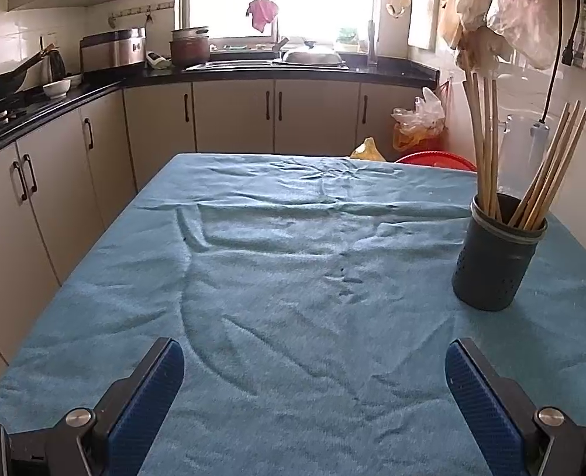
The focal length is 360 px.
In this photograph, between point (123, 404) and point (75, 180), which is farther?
point (75, 180)

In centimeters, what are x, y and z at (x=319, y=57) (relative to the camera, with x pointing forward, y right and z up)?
(152.1, 11.4, 84.1)

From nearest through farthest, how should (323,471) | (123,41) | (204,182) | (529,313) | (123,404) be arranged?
(123,404) → (323,471) → (529,313) → (204,182) → (123,41)

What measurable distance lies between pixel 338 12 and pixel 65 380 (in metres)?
2.123

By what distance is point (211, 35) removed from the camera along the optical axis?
188.1cm

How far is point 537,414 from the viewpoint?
0.212 ft

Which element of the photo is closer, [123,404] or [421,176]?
[123,404]

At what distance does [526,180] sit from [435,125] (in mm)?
821

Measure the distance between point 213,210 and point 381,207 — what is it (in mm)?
235

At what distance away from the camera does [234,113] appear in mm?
1516

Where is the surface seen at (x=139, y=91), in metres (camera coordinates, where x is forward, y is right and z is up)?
(1.458, -0.716, 0.673)

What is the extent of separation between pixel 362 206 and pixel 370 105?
1.130 m

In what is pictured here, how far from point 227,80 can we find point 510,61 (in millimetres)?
1121

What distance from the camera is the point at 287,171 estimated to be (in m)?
0.608

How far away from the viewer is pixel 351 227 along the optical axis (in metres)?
0.459

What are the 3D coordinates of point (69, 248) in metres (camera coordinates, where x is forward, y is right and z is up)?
(1.178, -0.849, -0.038)

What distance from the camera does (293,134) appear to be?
155.8 cm

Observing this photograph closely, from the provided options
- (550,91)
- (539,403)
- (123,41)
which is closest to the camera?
(539,403)

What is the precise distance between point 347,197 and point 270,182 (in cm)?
12.4

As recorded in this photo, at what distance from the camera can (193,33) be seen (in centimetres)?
161.9

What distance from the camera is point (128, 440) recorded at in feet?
0.235

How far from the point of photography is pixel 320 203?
513mm

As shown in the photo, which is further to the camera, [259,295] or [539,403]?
[259,295]
